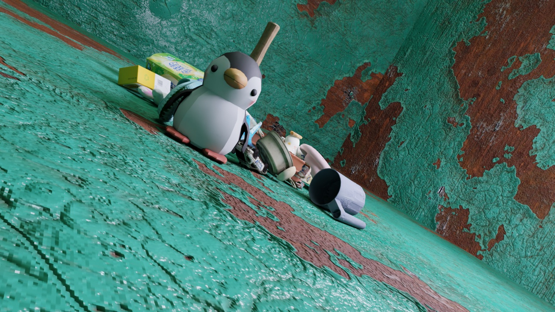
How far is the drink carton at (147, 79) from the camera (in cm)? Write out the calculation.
Edges: (118, 73), (170, 82)
True size ≈ 12.8 cm
Size in pixels = √((170 − 118)² + (82 − 73)²) = 53 px
Focal length ≈ 400 px
Depth = focal length × true size / size in pixels = 400 × 12.8 / 53 = 96.6 cm
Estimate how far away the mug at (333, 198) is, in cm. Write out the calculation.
Edges: (309, 188), (365, 224)
True size ≈ 14.6 cm
Size in pixels = √((365 − 309)² + (224 − 188)²) = 67 px
Depth = focal length × true size / size in pixels = 400 × 14.6 / 67 = 87.2 cm
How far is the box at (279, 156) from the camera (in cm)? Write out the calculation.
Edges: (258, 138), (302, 187)
True size ≈ 15.2 cm
Size in pixels = √((302 − 258)² + (187 − 138)²) = 66 px
Depth = focal length × true size / size in pixels = 400 × 15.2 / 66 = 92.1 cm
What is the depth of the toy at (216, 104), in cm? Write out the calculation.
Edges: (224, 53), (224, 155)
True size ≈ 18.6 cm
Size in pixels = 155 − 53 = 102 px
Depth = focal length × true size / size in pixels = 400 × 18.6 / 102 = 72.9 cm
